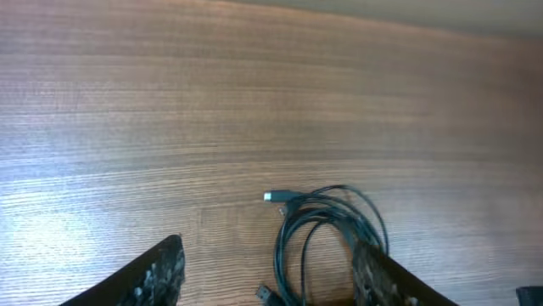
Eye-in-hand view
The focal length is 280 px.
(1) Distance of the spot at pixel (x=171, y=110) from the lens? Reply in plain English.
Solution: From the viewpoint of this photo, the spot at pixel (x=171, y=110) is 311 millimeters away.
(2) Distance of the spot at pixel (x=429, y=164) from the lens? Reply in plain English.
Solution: From the viewpoint of this photo, the spot at pixel (x=429, y=164) is 365 millimeters away.
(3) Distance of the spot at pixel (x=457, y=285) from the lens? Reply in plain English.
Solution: From the viewpoint of this photo, the spot at pixel (x=457, y=285) is 319 millimeters away.
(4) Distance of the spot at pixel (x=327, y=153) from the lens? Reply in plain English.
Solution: From the viewpoint of this photo, the spot at pixel (x=327, y=153) is 337 millimeters away.
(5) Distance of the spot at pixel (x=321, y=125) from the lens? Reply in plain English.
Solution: From the viewpoint of this photo, the spot at pixel (x=321, y=125) is 347 millimeters away.
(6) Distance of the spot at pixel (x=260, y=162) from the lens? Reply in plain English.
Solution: From the viewpoint of this photo, the spot at pixel (x=260, y=162) is 315 millimeters away.
